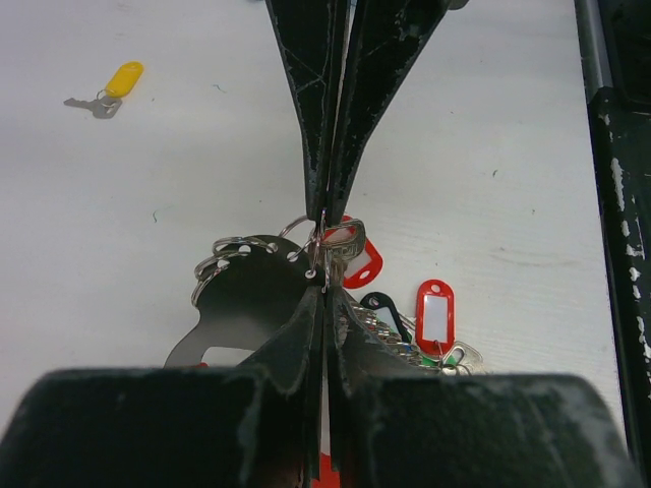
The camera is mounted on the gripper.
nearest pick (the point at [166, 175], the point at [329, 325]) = point at [329, 325]
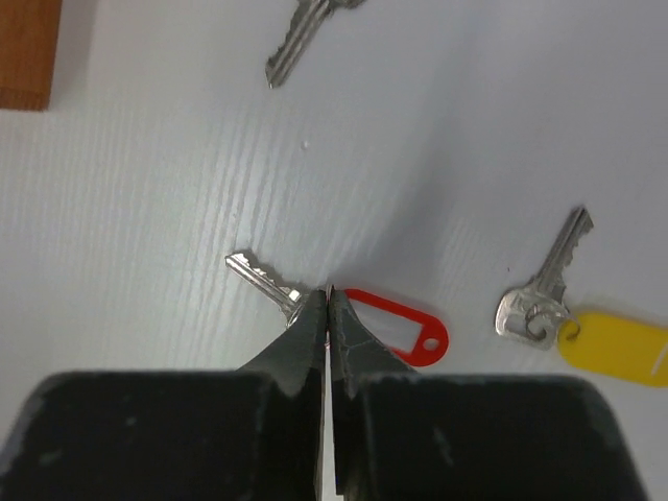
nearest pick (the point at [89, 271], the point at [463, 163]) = point at [463, 163]
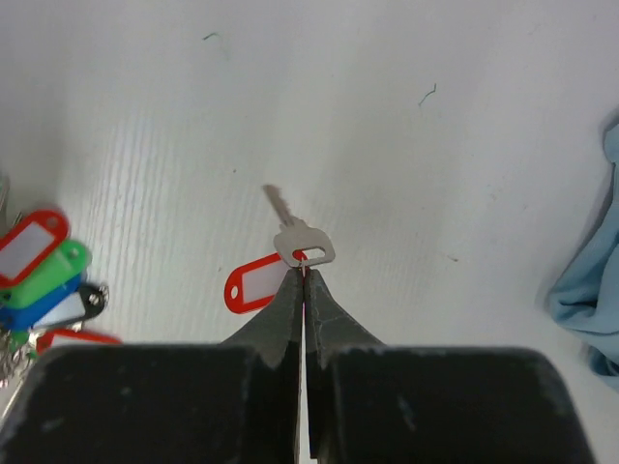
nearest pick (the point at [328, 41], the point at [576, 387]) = point at [328, 41]
